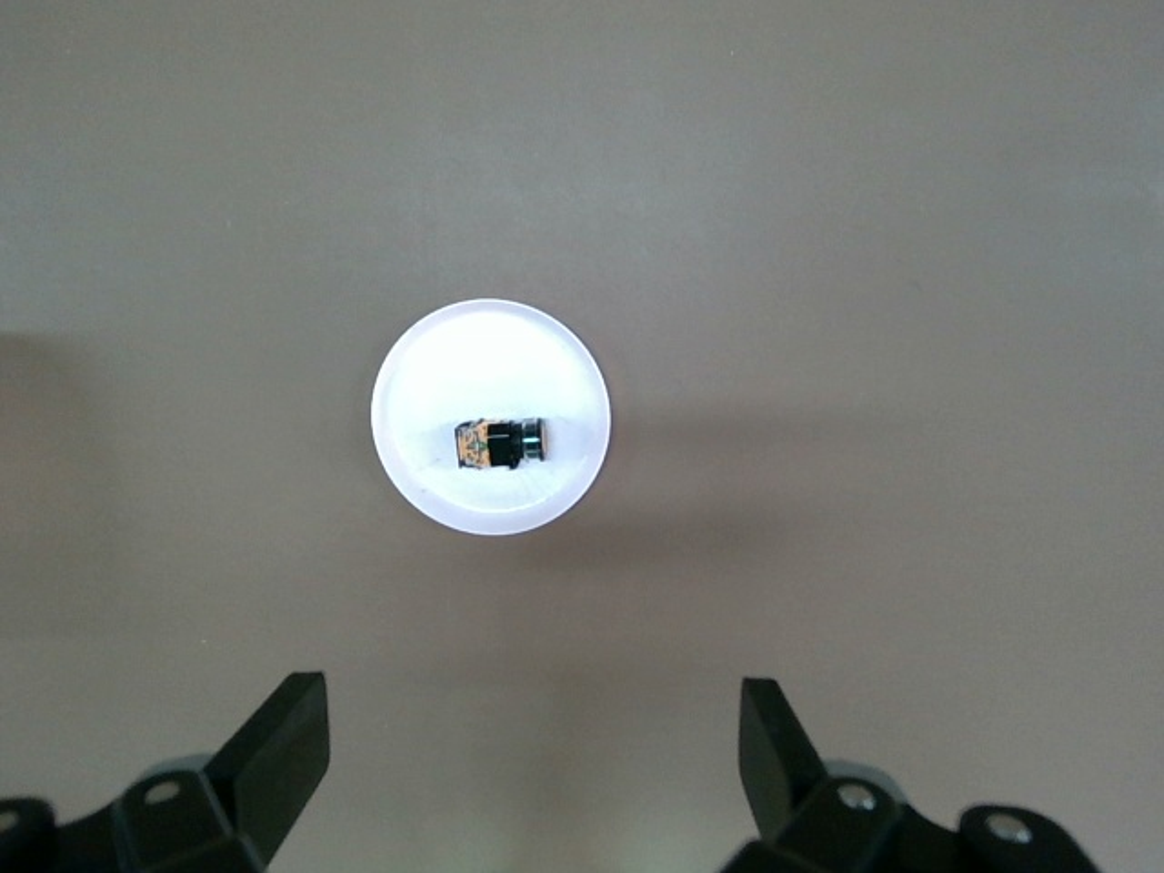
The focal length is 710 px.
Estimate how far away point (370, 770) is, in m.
0.621
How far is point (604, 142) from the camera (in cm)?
52.6
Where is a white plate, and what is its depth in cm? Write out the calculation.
Position in the image: (479, 359)
Edges: (371, 417), (610, 417)
Span in the image = 610 - 371 = 239 px
True span ≈ 18.6 cm
Depth = focal length * true span / span in the image = 710 * 18.6 / 239 = 55.3 cm
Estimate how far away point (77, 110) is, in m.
0.525
